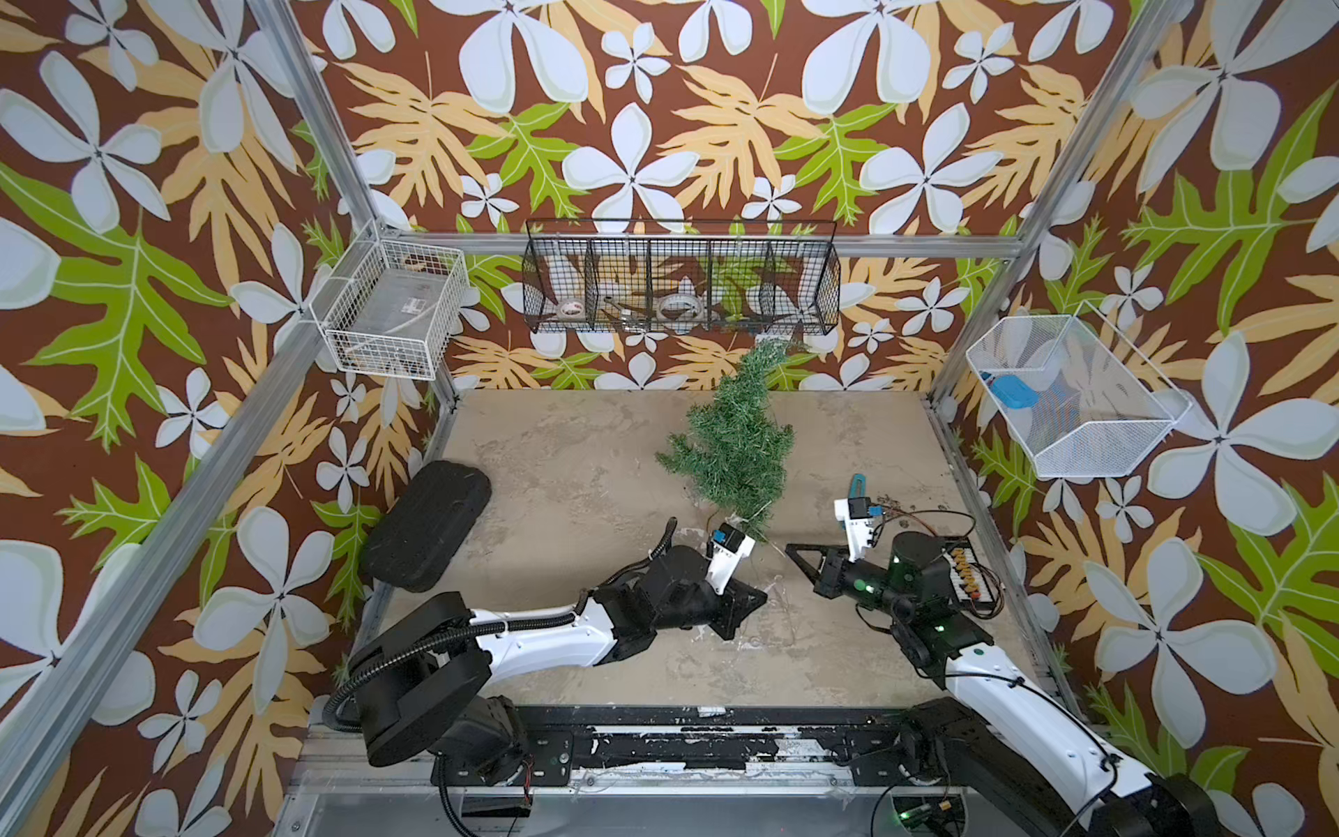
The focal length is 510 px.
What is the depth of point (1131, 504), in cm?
74.0
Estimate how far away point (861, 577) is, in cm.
70.5
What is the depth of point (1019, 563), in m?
0.988
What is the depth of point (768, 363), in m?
0.728
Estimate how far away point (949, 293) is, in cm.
105.8
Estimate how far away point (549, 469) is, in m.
1.104
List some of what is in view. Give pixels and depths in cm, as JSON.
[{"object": "small green christmas tree", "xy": [734, 449], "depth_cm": 79.0}, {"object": "black zipper case", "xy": [432, 511], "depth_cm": 95.6}, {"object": "blue object in basket", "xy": [1016, 393], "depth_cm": 87.4}, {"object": "black wire basket", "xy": [667, 275], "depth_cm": 98.6}]
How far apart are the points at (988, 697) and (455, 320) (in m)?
1.111
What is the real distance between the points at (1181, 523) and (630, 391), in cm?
98.4
